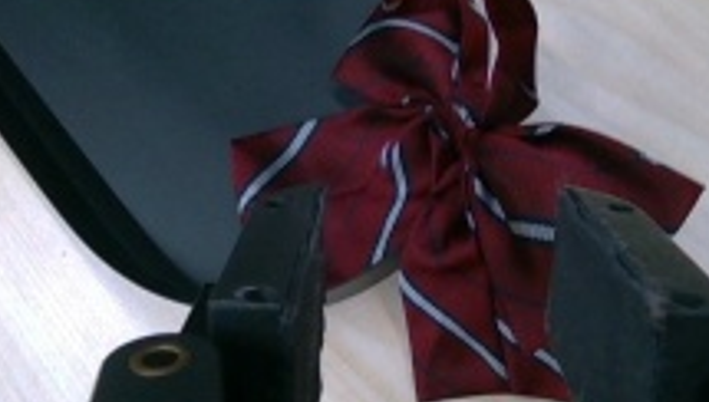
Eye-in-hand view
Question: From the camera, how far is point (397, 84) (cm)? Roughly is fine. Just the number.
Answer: 23

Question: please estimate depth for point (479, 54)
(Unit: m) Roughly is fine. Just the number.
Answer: 0.21

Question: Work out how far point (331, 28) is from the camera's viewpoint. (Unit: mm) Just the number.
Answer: 266

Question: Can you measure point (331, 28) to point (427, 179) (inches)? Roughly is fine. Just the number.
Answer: 3

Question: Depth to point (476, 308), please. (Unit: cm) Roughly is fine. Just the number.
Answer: 21

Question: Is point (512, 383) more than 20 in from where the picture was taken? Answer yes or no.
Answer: No.

